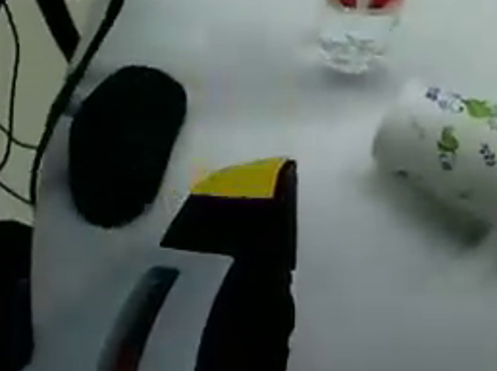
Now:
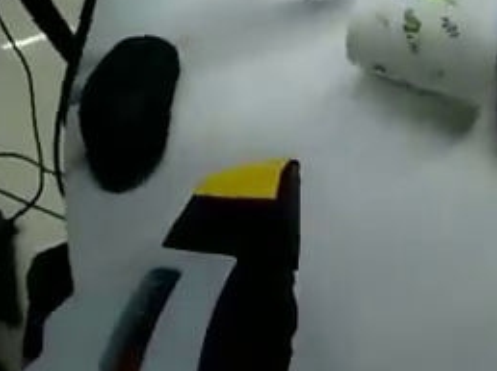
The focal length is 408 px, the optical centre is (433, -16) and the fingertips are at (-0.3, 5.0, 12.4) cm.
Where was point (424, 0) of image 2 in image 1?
[466, 119]
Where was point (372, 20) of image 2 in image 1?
[407, 126]
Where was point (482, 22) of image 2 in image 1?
out of view
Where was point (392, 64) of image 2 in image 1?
[417, 172]
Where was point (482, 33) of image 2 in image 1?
out of view
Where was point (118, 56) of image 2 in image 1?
[124, 81]
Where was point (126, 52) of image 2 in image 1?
[132, 80]
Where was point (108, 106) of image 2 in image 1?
[104, 134]
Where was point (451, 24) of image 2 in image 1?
[490, 151]
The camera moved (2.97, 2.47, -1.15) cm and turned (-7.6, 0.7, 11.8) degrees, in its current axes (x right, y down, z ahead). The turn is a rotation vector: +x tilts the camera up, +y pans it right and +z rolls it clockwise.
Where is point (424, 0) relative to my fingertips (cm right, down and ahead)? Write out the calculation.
In image 1: (466, 119)
Lens distortion: small
With the camera's turn undone = (466, 119) rotated by (7.6, -0.7, -11.8) degrees = (481, 53)
Parallax in x = 481 - 424 = 57 px
Pixels from centre = 481 - 433 = 48 px
Depth = (focal length * move right - pixels from centre * move ahead) / parallax = (408 * 2.97 - 48 * (-1.15)) / 57 = (1211.76 - (-55.2)) / 57 = 1266.96 / 57 = 22.2 cm
Right of the camera = (x - centre x) * depth / focal length = (424 - 433) * 22.2 / 408 = -0.5 cm
Down from the camera = (y - centre y) * depth / focal length = (0 - (-16)) * 22.2 / 408 = 0.9 cm
Offset = (right, down, depth) - fingertips = (-0.5, 0.9, 22.2) - (-0.3, 5.0, 12.4) = (-0.2, -4.1, 9.8) cm
Is that point where the fingertips would close? no
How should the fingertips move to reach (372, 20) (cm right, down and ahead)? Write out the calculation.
In image 1: (407, 126)
Lens distortion: small
With the camera's turn undone = (407, 126) rotated by (7.6, -0.7, -11.8) degrees = (426, 71)
Parallax in x = 426 - 372 = 54 px
Pixels from centre = 426 - 433 = -7 px
Depth = (focal length * move right - pixels from centre * move ahead) / parallax = (408 * 2.97 - (-7) * (-1.15)) / 54 = (1211.76 - 8.05) / 54 = 1203.71 / 54 = 22.3 cm
Right of the camera = (x - centre x) * depth / focal length = (372 - 433) * 22.3 / 408 = -3.3 cm
Down from the camera = (y - centre y) * depth / focal length = (20 - (-16)) * 22.3 / 408 = 2.0 cm
Offset = (right, down, depth) - fingertips = (-3.3, 2.0, 22.3) - (-0.3, 5.0, 12.4) = (-3.0, -3.0, 9.9) cm
Is that point where the fingertips would close? no
